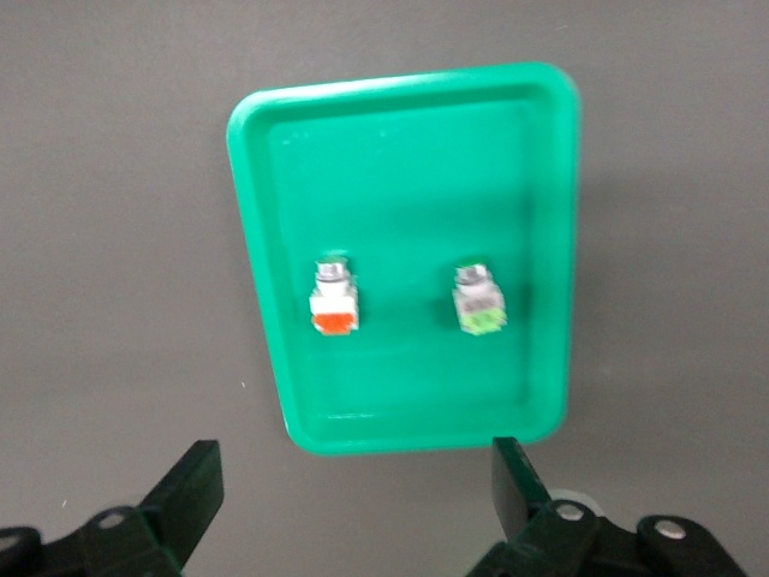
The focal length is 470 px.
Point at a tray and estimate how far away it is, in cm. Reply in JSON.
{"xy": [401, 84], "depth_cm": 34.1}
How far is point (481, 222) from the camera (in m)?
0.401
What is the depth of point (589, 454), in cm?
48.6
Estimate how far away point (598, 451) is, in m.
0.484
